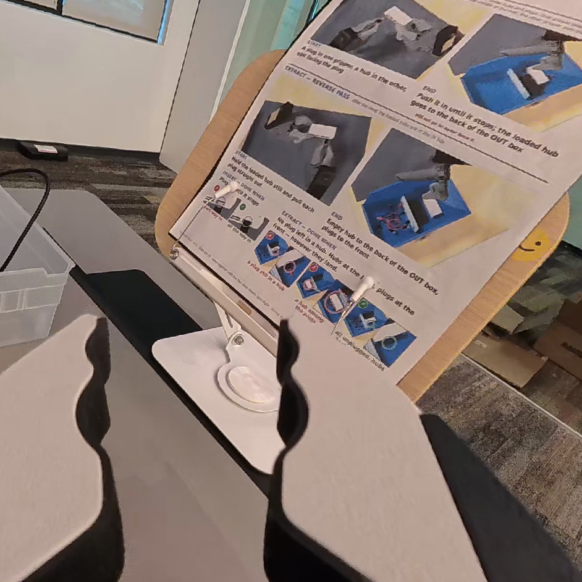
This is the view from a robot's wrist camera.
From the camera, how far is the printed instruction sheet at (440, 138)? Around 43.8 centimetres.
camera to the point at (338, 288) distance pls Estimated at 44.4 centimetres.
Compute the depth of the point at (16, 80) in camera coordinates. Roughly 273.5 centimetres.
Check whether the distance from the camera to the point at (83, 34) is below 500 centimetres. Yes.
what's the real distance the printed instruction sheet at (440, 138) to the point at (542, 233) They're about 10.9 centimetres apart.
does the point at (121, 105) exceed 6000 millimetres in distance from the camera No.
